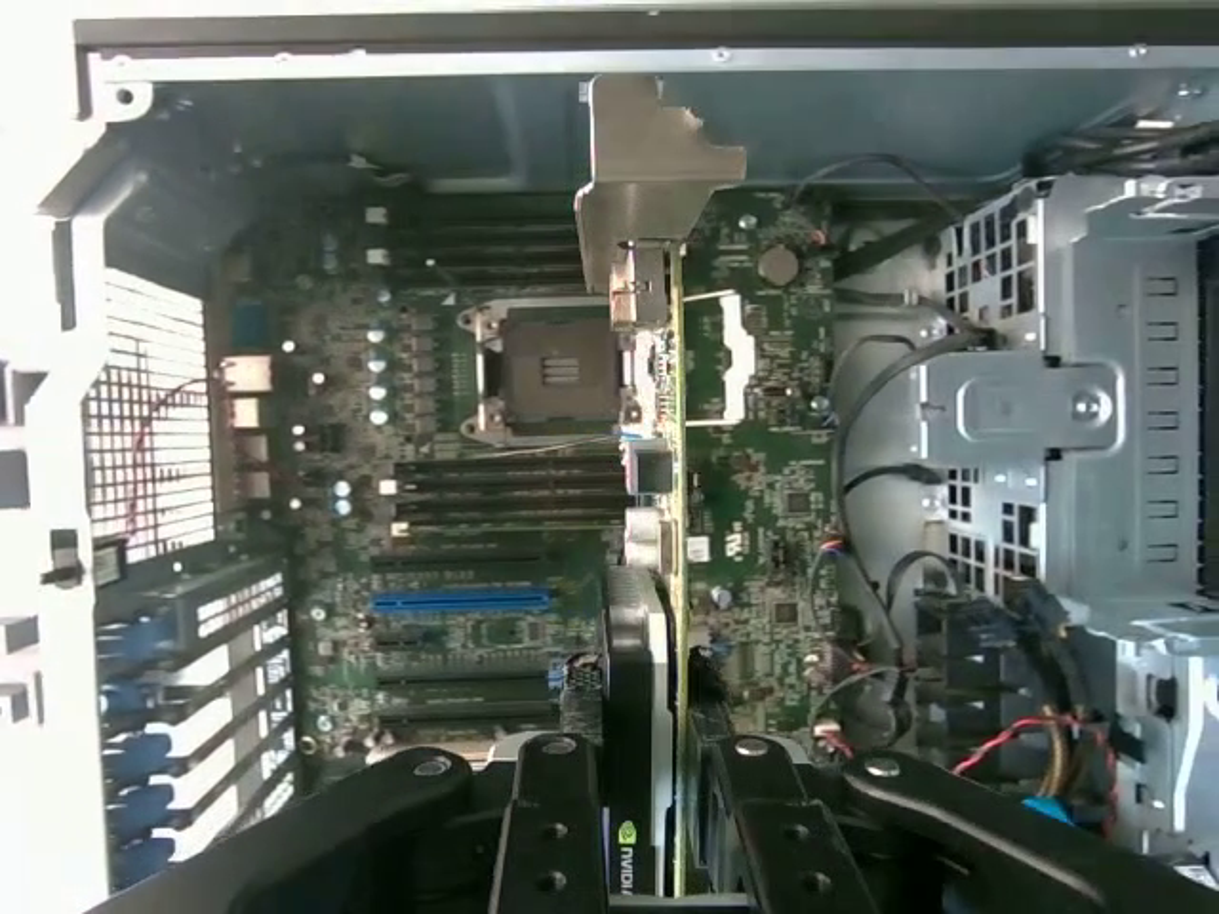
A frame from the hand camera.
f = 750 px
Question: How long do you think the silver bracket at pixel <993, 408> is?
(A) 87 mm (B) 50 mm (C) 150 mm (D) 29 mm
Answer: (A) 87 mm

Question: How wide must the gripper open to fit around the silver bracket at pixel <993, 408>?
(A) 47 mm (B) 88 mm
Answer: (A) 47 mm

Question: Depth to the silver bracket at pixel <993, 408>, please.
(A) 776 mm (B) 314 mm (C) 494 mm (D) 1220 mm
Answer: (B) 314 mm

